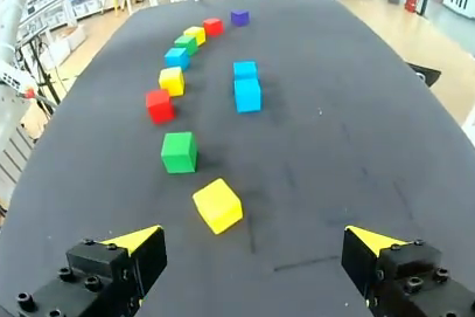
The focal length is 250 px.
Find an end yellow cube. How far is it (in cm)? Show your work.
Position in the image: (218, 205)
Opposite edges: (202, 217), (236, 194)
Apparent size = sqrt((236 - 202)^2 + (217 - 194)^2) = 41 px
Actual size: about 3.3 cm
Depth = focal length * actual size / apparent size = 250 * 3.3 / 41 = 20.1 cm
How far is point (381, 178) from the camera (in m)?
0.243
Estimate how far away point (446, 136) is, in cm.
28.5
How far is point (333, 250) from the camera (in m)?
0.193
